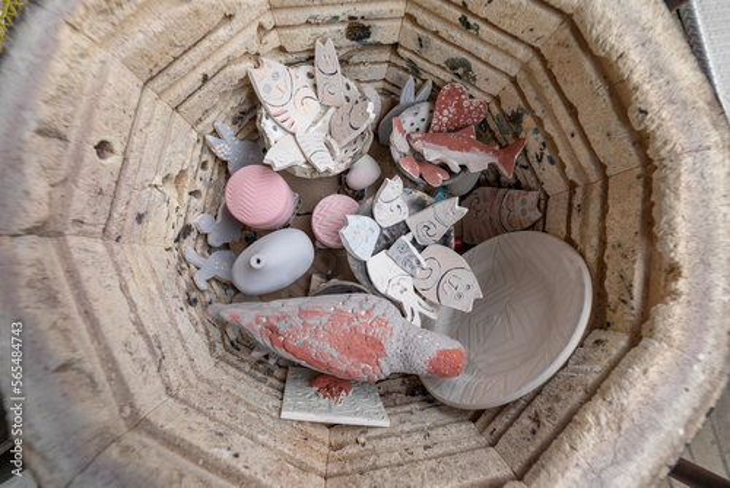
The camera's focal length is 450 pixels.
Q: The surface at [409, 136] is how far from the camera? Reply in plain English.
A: The estimated depth of the surface at [409, 136] from the camera is 61.7 centimetres.
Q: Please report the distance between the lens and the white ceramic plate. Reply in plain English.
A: The distance from the camera to the white ceramic plate is 57.1 centimetres.
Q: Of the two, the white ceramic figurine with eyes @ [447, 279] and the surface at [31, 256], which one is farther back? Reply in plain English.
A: Given the white ceramic figurine with eyes @ [447, 279] and the surface at [31, 256], the farther one from the lens is the white ceramic figurine with eyes @ [447, 279].
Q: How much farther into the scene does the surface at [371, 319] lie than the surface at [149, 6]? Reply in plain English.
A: The depth of the surface at [371, 319] exceeds that of the surface at [149, 6] by 9.7 centimetres.
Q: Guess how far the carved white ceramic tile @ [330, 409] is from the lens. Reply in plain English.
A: Along the camera's viewing axis, the carved white ceramic tile @ [330, 409] is 53.5 centimetres out.
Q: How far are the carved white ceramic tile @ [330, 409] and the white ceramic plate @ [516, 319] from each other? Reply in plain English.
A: The distance from the carved white ceramic tile @ [330, 409] to the white ceramic plate @ [516, 319] is 25.7 centimetres.
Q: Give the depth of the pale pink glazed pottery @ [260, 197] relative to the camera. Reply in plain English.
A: Along the camera's viewing axis, the pale pink glazed pottery @ [260, 197] is 58.3 centimetres out.
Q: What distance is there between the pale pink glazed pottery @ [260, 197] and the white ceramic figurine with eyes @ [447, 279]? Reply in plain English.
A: The real-world distance between the pale pink glazed pottery @ [260, 197] and the white ceramic figurine with eyes @ [447, 279] is approximately 26.5 centimetres.
